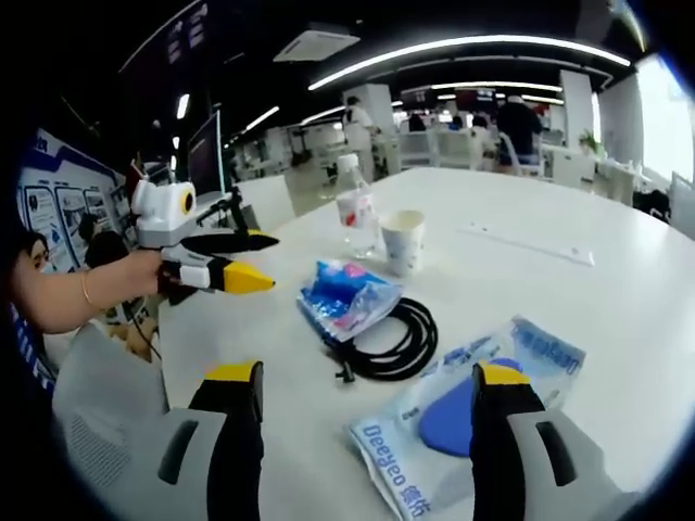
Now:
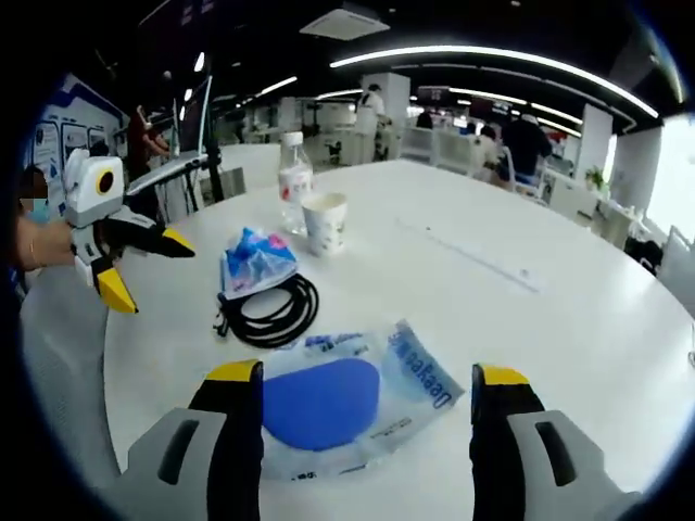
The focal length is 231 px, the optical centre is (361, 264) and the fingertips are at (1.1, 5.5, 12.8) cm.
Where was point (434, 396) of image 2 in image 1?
[565, 366]
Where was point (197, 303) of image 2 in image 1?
[292, 354]
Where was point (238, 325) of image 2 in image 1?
[363, 365]
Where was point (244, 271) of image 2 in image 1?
[355, 306]
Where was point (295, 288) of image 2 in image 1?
[408, 313]
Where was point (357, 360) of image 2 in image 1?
[497, 360]
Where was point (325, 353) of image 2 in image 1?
[465, 364]
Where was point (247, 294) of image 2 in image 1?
[360, 331]
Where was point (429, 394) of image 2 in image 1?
[561, 366]
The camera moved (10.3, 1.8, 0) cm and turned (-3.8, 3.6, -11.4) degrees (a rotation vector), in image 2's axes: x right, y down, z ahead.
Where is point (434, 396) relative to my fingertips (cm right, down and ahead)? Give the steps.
Same point in image 1: (565, 366)
Lens distortion: too large to triangulate
Depth ≈ 15.3 cm
Right of the camera ≈ 5.7 cm
Down from the camera ≈ 10.4 cm
From the fingertips = (right, down, depth) − fingertips = (5.7, 10.4, 15.3) − (1.1, 5.5, 12.8) = (4.6, 4.9, 2.5) cm
Between the fingers? no
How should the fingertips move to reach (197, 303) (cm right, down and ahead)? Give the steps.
Same point in image 1: (292, 354)
Lens distortion: too large to triangulate
Depth ≈ 25.0 cm
Right of the camera ≈ -22.2 cm
Down from the camera ≈ 5.3 cm
From the fingertips = (right, down, depth) − fingertips = (-22.2, 5.3, 25.0) − (1.1, 5.5, 12.8) = (-23.3, -0.2, 12.2) cm
Between the fingers? no
